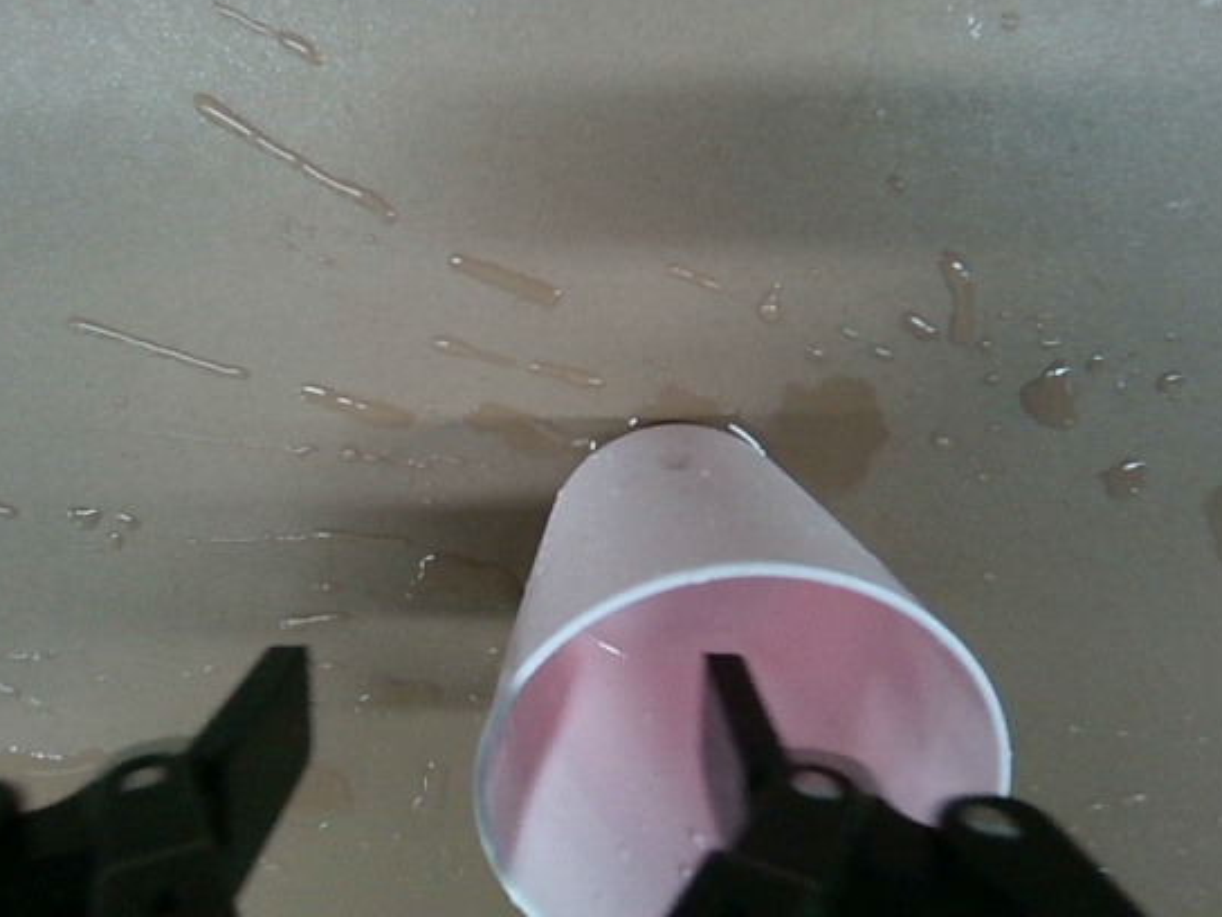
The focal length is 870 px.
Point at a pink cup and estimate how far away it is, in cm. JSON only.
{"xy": [684, 551], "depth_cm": 12.4}
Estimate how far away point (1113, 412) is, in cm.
19.7
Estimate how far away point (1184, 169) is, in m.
0.180
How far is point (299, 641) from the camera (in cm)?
21.4
